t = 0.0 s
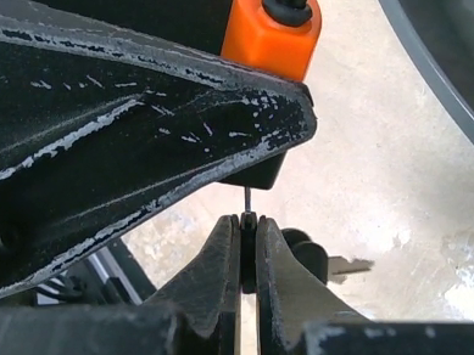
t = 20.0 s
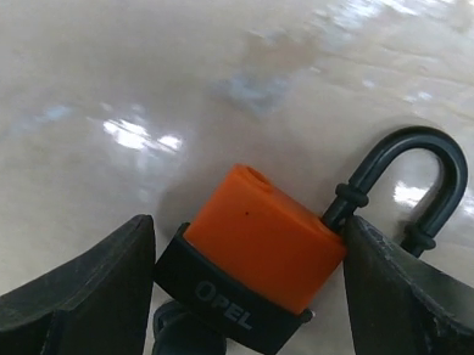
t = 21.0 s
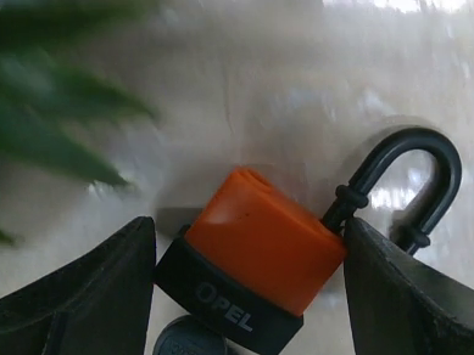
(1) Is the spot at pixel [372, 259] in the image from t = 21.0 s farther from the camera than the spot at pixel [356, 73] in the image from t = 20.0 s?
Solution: nope
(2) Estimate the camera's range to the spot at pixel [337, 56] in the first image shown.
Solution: ~32.3 centimetres
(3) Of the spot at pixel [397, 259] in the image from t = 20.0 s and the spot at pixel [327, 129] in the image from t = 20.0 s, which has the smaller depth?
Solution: the spot at pixel [397, 259] in the image from t = 20.0 s
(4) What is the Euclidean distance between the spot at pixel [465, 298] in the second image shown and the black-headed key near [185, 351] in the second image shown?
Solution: ~9.3 centimetres
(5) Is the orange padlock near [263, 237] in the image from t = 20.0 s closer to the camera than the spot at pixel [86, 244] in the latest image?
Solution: yep
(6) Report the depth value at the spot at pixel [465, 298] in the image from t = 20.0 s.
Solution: ~8.2 centimetres
